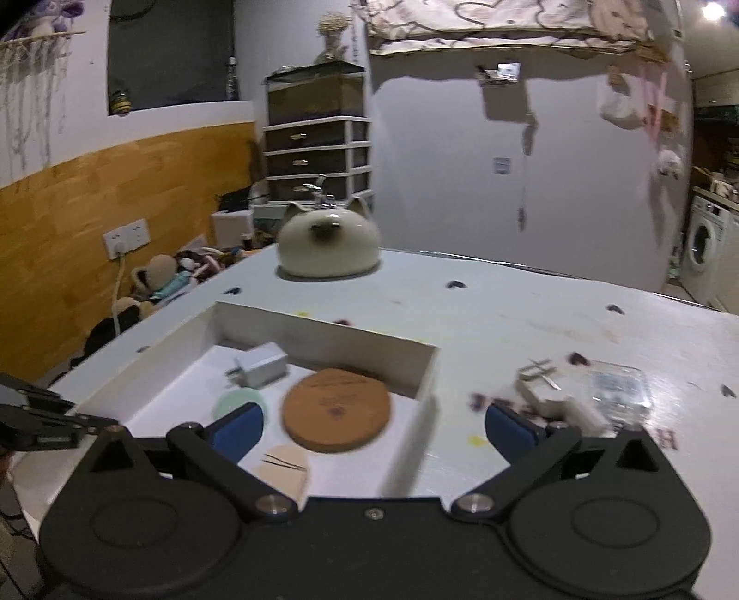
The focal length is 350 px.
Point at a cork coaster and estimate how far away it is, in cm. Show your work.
Pixel: (335, 411)
Endpoints: (282, 410), (390, 410)
Apparent size = 390 - 282 = 108 px
Actual size ~ 9.3 cm
Depth = focal length * actual size / apparent size = 350 * 9.3 / 108 = 30.1 cm
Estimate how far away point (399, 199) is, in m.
1.20
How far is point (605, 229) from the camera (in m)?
0.94
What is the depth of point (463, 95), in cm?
92.8
